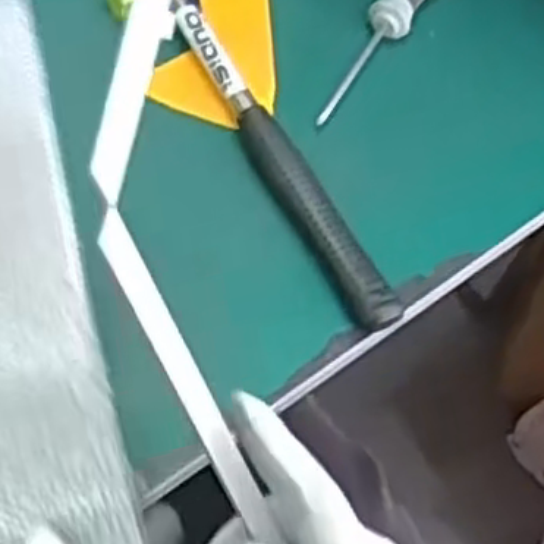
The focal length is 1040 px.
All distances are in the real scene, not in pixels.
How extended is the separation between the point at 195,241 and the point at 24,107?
10.6 cm

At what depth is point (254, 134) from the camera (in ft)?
1.77

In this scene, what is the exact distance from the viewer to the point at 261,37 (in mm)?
583

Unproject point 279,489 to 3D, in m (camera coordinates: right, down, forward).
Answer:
(0.003, 0.085, 0.403)

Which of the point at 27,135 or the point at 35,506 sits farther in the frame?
the point at 27,135

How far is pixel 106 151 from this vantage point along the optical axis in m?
0.39

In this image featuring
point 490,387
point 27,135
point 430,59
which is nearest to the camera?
point 27,135

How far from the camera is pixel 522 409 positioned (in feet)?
4.21

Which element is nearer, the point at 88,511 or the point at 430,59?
the point at 88,511

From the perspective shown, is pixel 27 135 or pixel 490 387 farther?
pixel 490 387

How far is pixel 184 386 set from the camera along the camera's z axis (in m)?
0.40

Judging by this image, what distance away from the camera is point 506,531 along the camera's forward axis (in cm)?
122.8

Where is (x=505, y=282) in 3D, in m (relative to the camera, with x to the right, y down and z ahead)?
(0.282, 0.014, 1.305)

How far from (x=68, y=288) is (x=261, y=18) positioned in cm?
21.3

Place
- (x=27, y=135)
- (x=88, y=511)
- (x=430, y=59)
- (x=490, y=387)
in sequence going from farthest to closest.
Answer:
(x=490, y=387) → (x=430, y=59) → (x=27, y=135) → (x=88, y=511)

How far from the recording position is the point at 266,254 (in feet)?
1.73

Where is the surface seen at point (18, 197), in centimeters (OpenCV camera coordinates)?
(-11.8, -3.5, 48.2)

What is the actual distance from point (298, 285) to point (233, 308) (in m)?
0.03

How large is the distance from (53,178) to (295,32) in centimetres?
19.8

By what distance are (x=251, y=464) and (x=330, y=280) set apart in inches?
5.27

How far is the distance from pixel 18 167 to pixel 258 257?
126mm

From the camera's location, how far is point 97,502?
414 mm

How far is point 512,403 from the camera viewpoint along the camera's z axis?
128.8 cm
